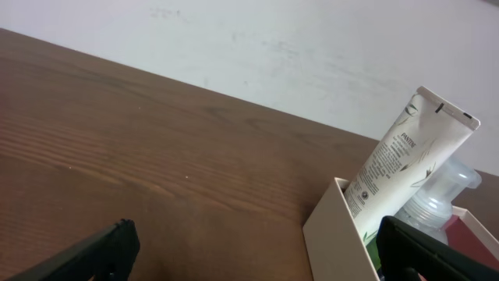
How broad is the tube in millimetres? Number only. 52
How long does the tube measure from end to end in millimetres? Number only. 127
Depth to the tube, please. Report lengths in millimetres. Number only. 205
